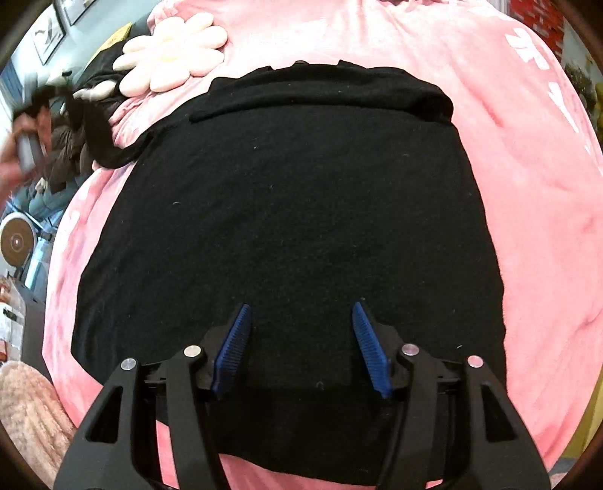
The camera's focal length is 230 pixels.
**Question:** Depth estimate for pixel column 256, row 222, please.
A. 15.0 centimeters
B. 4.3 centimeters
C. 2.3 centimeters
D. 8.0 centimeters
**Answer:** A. 15.0 centimeters

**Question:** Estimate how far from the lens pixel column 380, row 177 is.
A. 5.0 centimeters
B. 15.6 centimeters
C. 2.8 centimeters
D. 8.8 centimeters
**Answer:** B. 15.6 centimeters

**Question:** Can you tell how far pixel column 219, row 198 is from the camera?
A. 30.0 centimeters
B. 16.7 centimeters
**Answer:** B. 16.7 centimeters

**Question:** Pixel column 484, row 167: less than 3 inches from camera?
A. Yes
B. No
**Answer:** B. No

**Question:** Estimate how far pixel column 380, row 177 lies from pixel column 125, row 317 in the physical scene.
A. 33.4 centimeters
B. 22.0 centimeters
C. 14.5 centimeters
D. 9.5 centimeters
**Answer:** B. 22.0 centimeters

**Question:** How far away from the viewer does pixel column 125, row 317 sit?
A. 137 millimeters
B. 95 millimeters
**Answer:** A. 137 millimeters

